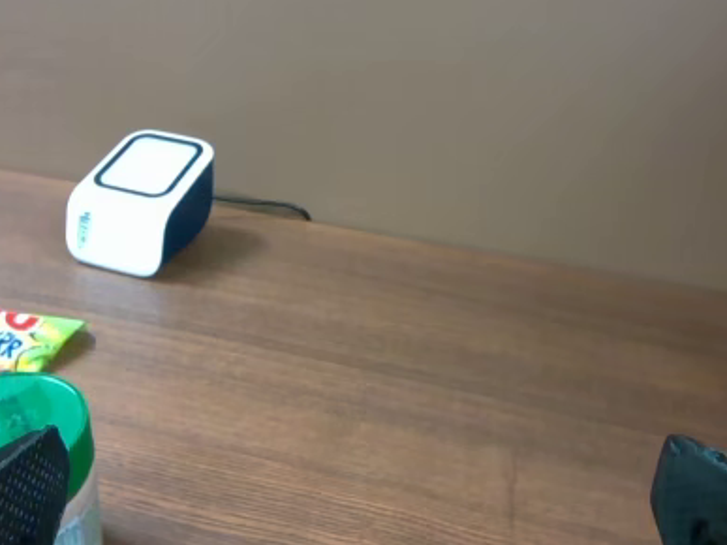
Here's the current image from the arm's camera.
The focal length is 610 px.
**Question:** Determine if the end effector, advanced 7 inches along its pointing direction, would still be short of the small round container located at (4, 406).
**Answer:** Nope.

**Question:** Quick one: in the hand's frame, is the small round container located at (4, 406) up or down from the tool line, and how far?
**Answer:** 3.4 inches down.

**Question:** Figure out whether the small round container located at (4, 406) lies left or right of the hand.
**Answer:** Left.

